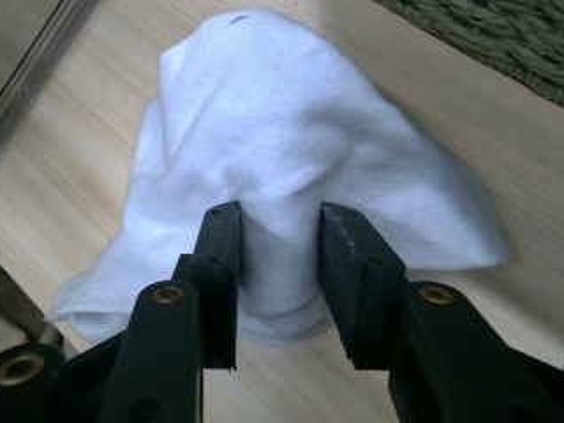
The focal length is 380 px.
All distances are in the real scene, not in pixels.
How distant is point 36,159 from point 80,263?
0.051 metres

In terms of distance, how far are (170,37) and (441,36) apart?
0.336 ft

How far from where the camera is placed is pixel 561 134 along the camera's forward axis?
0.425 ft

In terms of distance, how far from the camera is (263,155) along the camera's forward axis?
0.092 meters

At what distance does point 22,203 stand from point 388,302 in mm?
159

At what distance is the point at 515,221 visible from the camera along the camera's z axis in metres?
0.129

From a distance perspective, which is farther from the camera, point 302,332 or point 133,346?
point 302,332

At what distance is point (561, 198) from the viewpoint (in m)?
0.128

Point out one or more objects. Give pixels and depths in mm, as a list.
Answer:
- sock (298, 159): 92 mm

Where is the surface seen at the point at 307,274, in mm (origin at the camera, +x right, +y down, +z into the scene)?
(6, 16, 100)

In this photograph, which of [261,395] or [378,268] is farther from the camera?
[261,395]

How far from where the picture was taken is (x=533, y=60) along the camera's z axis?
11.7 centimetres

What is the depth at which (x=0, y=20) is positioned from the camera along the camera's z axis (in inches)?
6.60

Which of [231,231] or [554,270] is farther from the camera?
[554,270]

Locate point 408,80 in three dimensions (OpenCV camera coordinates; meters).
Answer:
(0.044, -0.046, 0.138)

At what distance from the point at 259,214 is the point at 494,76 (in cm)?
9.7

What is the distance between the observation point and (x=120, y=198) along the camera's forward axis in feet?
0.495

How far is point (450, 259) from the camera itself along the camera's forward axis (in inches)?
4.06
